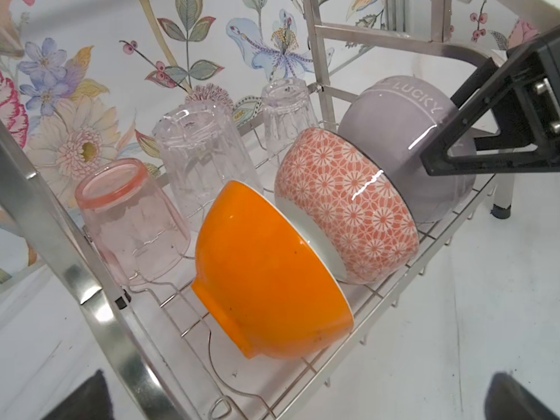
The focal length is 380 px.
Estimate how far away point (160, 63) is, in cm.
53.6
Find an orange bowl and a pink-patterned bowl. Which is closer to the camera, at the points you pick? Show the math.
Orange bowl: at (265, 285), depth: about 21.4 cm
Pink-patterned bowl: at (329, 179), depth: about 23.9 cm
Compare the depths: 21.4 < 23.9
Closer: orange bowl
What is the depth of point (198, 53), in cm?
57.3
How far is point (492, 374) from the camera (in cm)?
26.6
